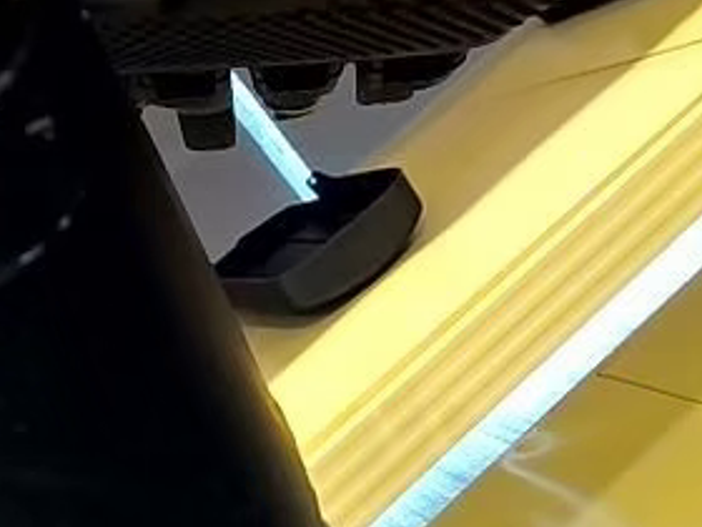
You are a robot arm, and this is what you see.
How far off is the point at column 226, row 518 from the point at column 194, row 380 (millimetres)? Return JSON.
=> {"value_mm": 15}
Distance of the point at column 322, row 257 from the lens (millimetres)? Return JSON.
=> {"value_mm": 502}
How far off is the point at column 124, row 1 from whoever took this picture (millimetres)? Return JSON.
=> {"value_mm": 61}
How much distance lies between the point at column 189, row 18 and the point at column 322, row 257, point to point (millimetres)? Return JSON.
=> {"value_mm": 436}
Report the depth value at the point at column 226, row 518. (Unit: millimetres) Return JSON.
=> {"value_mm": 75}
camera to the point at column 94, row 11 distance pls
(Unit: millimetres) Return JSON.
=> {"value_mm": 62}
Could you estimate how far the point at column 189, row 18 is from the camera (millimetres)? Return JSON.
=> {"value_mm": 66}
